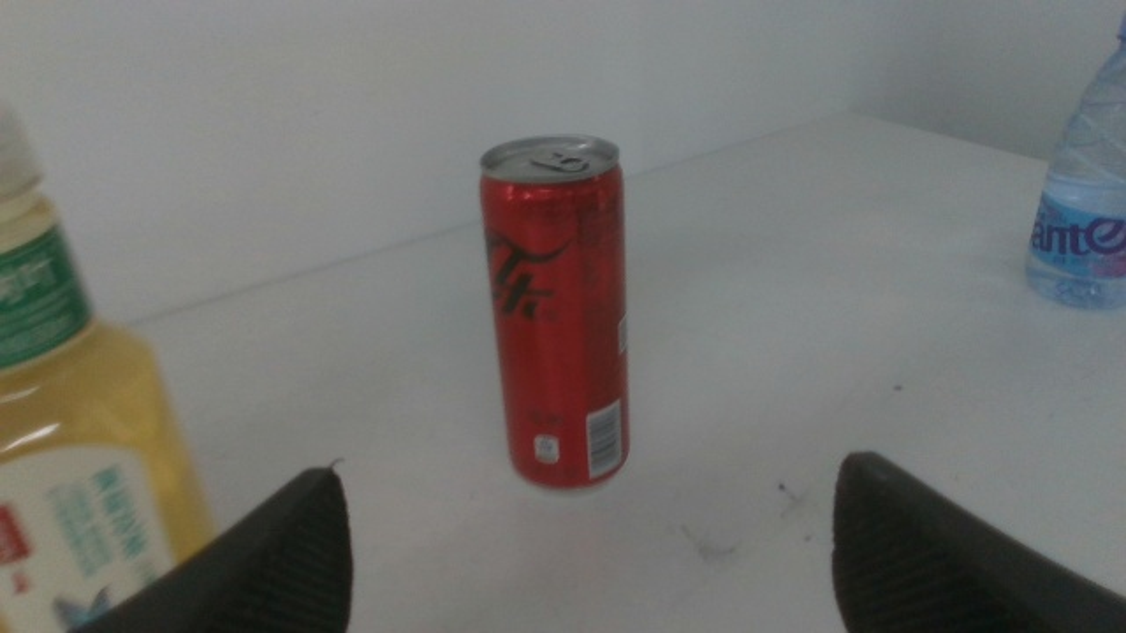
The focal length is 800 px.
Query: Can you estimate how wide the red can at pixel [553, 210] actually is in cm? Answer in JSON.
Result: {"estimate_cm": 5.3}
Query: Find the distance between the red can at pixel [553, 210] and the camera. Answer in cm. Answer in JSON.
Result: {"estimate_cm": 28.9}
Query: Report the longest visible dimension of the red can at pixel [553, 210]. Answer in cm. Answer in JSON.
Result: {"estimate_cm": 15.4}
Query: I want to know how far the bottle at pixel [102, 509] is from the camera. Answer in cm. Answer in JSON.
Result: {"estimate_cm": 21.3}
